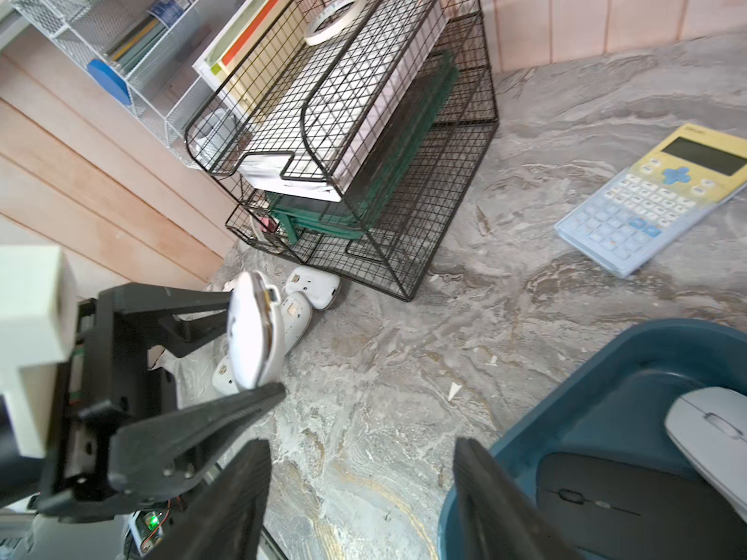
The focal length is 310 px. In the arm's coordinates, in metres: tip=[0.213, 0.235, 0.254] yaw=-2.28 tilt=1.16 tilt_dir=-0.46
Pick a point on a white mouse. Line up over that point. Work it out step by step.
White mouse: pixel (732, 459)
Going straight down, the gripper lands at: (506, 497)
Offset right in the picture ≈ 0.144 m
Offset up in the picture ≈ 0.016 m
Picture right, in the arm's axes = (cos(yaw), sin(yaw)) = (cos(-2.28), sin(-2.28)) = (-0.651, -0.759)
Picture up, in the arm's axes = (-sin(yaw), cos(yaw)) = (0.759, -0.651)
Move = offset right × picture right + offset up × picture up = 0.144 × (-0.651, -0.759) + 0.016 × (0.759, -0.651) = (-0.082, -0.120) m
New position = tip + move = (0.213, 0.235) + (-0.082, -0.120) = (0.131, 0.115) m
Length of the move = √((-0.082)² + (-0.120)²) = 0.145 m
Lined up before moving (within 0.02 m)? 0.145 ≥ 0.02, so no
